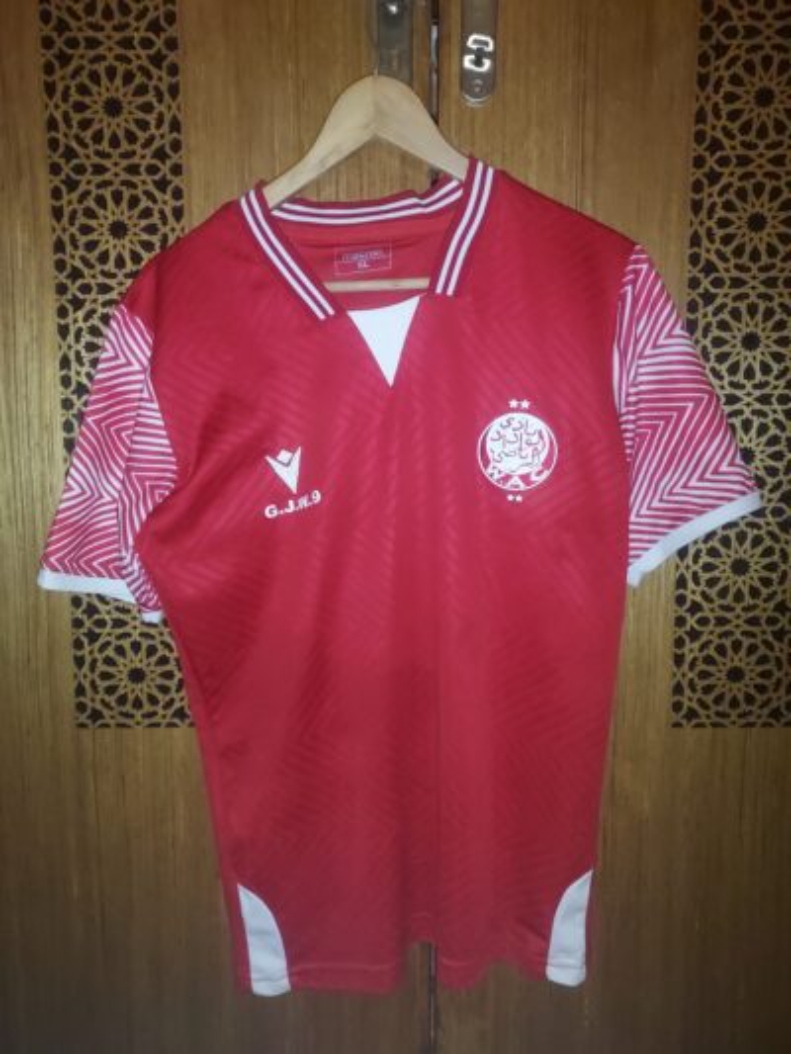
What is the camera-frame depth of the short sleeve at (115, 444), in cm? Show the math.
Edges: (124, 303), (61, 591)
Real span across the line of sight ≈ 28.3 cm
Span in the image = sqrt((124 - 61)^2 + (591 - 303)^2) = 295 px
Focal length ≈ 730 px
Depth = focal length * real span / span in the image = 730 * 28.3 / 295 = 70.0 cm
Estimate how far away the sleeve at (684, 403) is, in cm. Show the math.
Edges: (635, 247), (658, 567)
Real span across the line of sight ≈ 28.9 cm
Span in the image = sqrt((658 - 635)^2 + (567 - 247)^2) = 321 px
Depth = focal length * real span / span in the image = 730 * 28.9 / 321 = 65.7 cm
